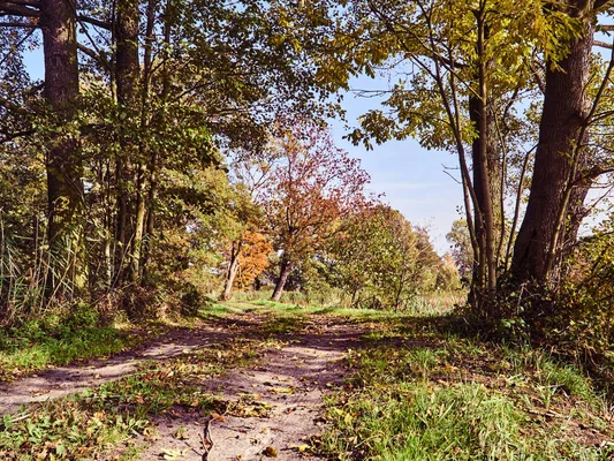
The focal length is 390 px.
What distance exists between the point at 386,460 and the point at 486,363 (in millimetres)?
2426

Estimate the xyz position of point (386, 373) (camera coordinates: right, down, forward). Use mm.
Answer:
(781, 1413, 3845)

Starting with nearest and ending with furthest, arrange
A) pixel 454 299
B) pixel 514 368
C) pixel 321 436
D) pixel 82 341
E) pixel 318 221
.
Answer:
pixel 321 436
pixel 514 368
pixel 82 341
pixel 454 299
pixel 318 221

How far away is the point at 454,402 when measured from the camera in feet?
9.40

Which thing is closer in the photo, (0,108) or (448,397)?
(448,397)

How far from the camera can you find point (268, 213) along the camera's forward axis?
57.7ft

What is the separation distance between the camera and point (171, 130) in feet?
19.8

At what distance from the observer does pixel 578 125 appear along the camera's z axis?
17.5 feet

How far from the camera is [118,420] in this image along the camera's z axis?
270 centimetres

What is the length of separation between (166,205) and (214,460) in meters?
6.49

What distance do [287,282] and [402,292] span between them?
19290mm

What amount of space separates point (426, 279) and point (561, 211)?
9431mm

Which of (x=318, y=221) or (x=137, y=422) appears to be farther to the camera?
(x=318, y=221)

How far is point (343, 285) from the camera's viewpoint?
48.3ft

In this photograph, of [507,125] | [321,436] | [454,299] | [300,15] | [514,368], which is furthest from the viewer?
[454,299]

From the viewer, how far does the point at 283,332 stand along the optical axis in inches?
274

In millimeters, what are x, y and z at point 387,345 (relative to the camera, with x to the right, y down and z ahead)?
(1078, 1536, 5230)

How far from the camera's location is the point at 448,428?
8.43ft

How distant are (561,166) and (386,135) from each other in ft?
8.28

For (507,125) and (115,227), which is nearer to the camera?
(115,227)

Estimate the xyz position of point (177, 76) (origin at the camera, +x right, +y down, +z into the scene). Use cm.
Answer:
(-269, -320, 808)

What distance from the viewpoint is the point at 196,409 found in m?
3.14

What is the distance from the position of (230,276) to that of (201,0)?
1327cm
